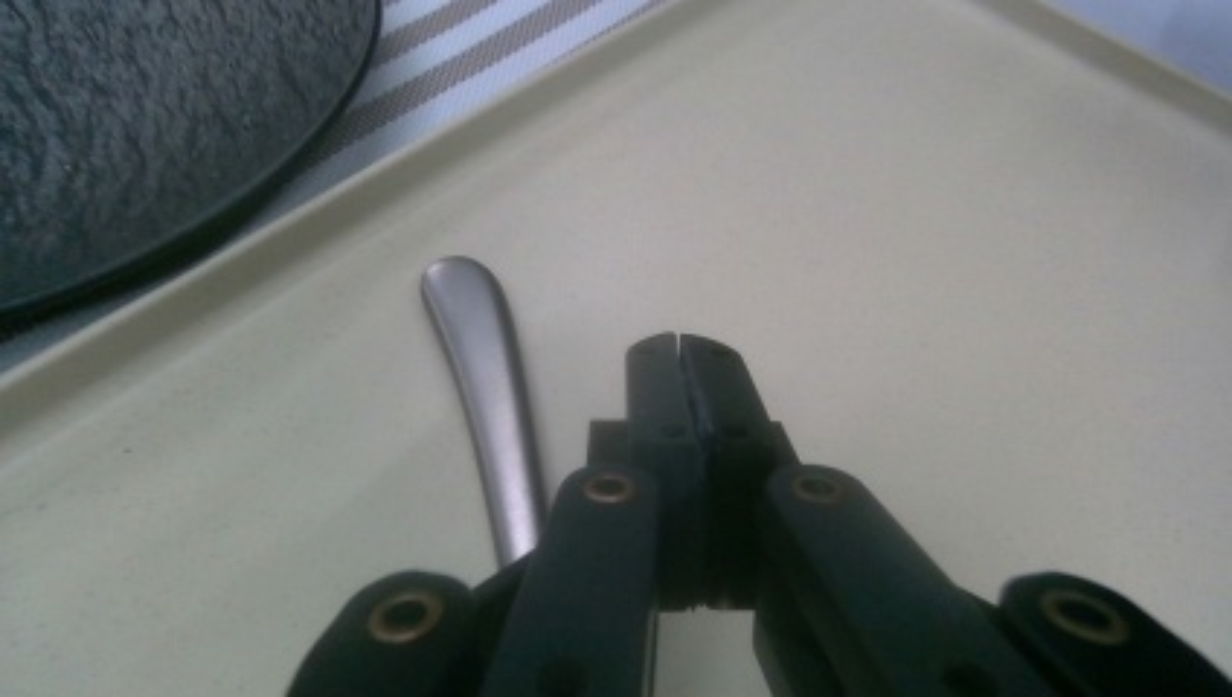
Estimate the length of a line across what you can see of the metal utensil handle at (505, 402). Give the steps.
Actual size ≈ 1.4 cm
Edges: (467, 413), (528, 396)
Apparent size = √((528 - 467)² + (413 - 396)²) = 63 px
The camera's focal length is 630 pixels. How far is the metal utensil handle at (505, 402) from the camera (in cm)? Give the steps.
Depth = focal length × actual size / apparent size = 630 × 1.4 / 63 = 14.0 cm
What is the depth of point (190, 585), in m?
0.12
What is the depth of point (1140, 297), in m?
0.19
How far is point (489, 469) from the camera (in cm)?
13.4
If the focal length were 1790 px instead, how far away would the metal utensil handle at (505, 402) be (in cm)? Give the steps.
Depth = focal length × actual size / apparent size = 1790 × 1.4 / 63 = 39.8 cm
